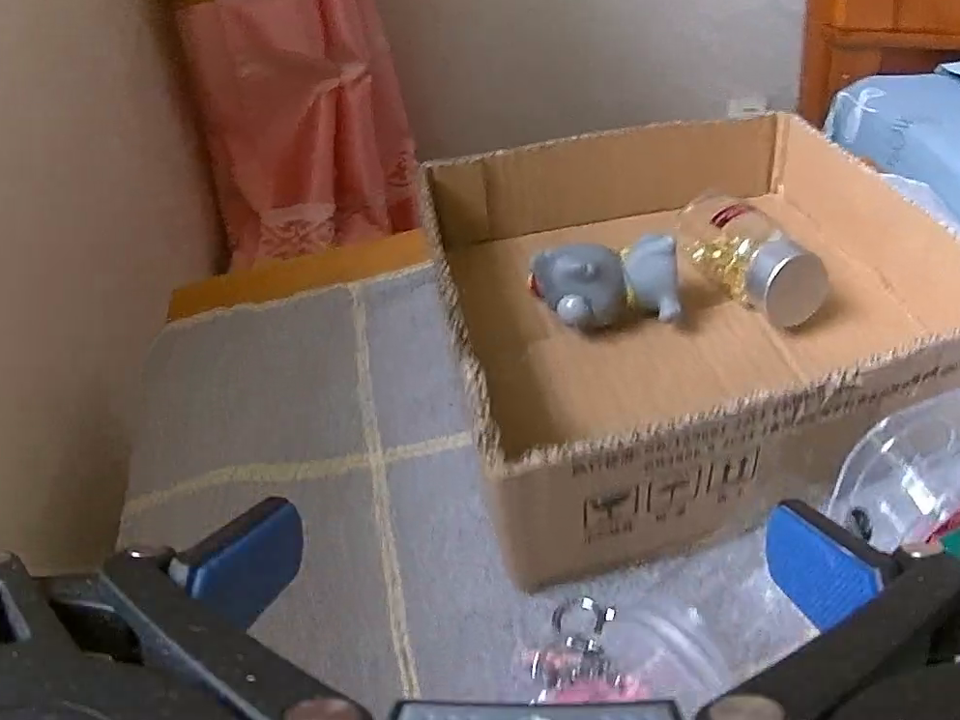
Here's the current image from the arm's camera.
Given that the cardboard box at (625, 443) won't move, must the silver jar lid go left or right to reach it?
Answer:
left
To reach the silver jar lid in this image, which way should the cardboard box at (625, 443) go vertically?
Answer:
up
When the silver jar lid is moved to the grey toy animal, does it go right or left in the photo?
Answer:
left
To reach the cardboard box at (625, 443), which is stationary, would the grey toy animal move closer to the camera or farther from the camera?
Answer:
closer
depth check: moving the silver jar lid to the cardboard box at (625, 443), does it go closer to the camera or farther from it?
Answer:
closer
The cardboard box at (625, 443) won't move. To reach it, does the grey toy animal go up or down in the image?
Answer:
down
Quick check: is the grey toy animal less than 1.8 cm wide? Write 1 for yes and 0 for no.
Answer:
0
